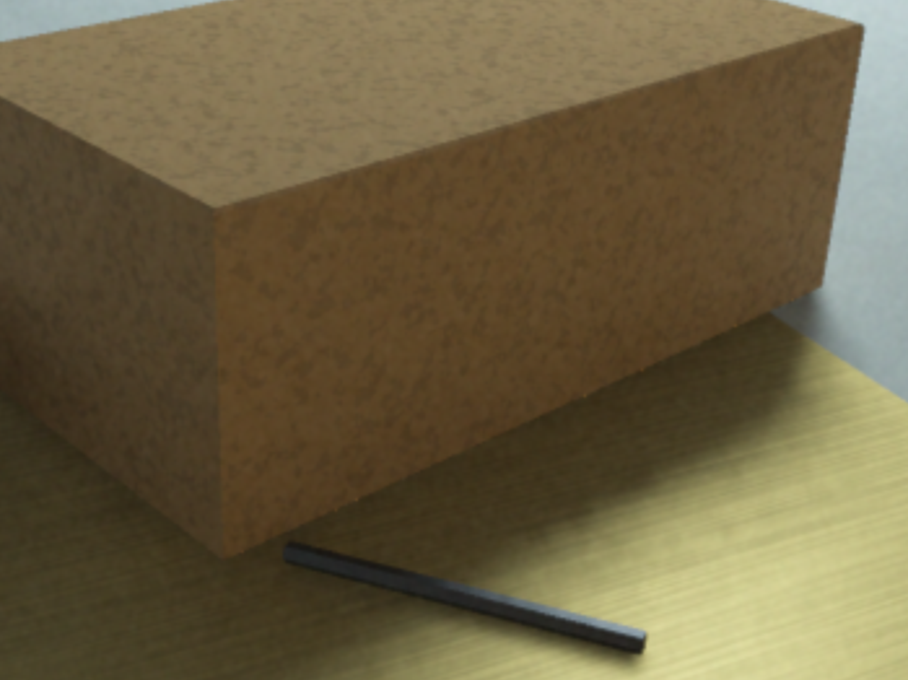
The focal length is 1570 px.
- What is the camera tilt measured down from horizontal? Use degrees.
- about 27°
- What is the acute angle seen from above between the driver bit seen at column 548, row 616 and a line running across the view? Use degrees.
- about 20°
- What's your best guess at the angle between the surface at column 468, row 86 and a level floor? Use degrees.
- about 0°
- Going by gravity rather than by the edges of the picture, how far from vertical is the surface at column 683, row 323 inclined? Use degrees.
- about 0°
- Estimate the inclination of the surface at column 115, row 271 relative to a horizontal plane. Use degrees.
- about 90°
